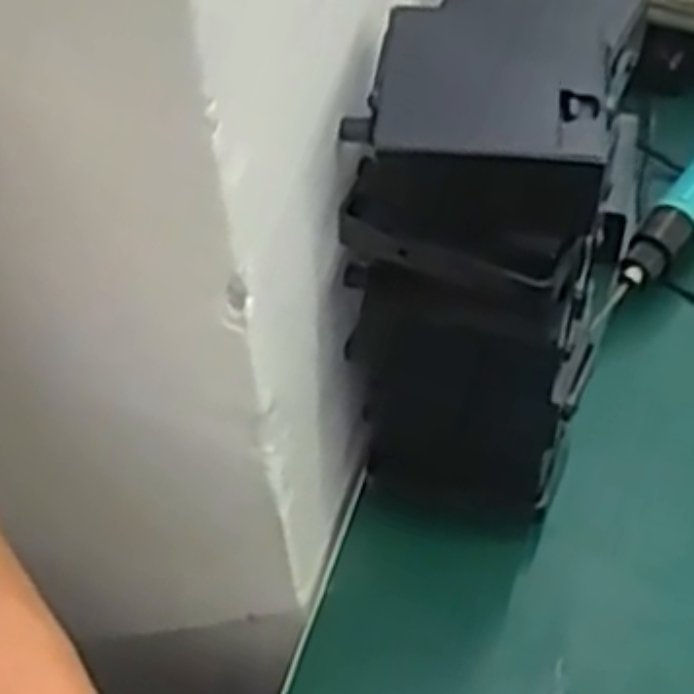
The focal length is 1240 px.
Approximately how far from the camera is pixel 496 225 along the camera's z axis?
0.478 m

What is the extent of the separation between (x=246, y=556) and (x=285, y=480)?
5.5 centimetres

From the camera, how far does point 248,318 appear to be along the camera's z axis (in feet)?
1.462

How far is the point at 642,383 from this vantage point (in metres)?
0.692

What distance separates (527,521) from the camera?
0.606 meters

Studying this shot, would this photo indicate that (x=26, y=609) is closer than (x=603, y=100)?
Yes

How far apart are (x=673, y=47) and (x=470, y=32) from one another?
356mm

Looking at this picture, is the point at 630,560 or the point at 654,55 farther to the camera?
the point at 654,55

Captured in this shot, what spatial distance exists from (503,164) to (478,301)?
0.066 meters

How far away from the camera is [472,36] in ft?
1.631

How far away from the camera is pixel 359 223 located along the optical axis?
0.487m

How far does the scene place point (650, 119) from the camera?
2.638 ft

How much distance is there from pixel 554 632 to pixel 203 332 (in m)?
0.251

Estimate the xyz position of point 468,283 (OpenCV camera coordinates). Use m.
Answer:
(0.048, -0.025, 0.489)

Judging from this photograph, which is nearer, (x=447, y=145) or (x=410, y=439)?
(x=447, y=145)

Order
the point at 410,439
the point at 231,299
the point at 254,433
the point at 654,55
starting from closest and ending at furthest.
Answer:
1. the point at 231,299
2. the point at 254,433
3. the point at 410,439
4. the point at 654,55

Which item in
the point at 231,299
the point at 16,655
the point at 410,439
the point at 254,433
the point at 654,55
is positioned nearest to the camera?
the point at 16,655

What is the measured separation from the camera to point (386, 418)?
612mm

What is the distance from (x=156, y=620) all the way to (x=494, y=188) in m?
0.309

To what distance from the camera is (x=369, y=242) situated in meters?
0.492

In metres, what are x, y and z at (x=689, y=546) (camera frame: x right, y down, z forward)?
(0.176, 0.103, 0.629)

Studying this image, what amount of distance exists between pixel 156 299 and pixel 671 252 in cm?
36.1

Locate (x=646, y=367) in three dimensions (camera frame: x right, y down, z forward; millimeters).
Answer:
(170, 12, 699)
